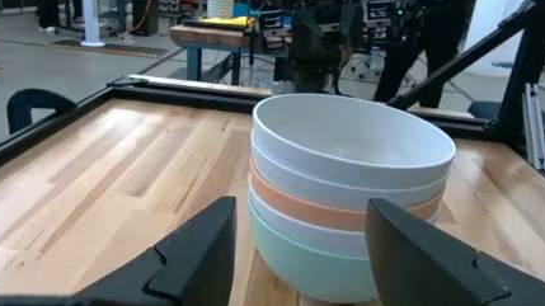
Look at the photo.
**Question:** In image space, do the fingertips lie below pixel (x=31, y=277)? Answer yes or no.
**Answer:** No.

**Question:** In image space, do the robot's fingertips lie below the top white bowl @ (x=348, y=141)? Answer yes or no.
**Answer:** Yes.

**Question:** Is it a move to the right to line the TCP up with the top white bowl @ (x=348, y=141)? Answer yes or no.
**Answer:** Yes

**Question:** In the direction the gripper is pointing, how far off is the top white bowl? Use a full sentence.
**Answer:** The remaining forward travel before the fingers are even with the top white bowl is 253 millimeters.

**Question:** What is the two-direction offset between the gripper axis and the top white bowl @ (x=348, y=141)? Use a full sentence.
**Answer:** To line the gripper up with the top white bowl @ (x=348, y=141) in its own frame, it should move 59 millimeters right and 66 millimeters down.

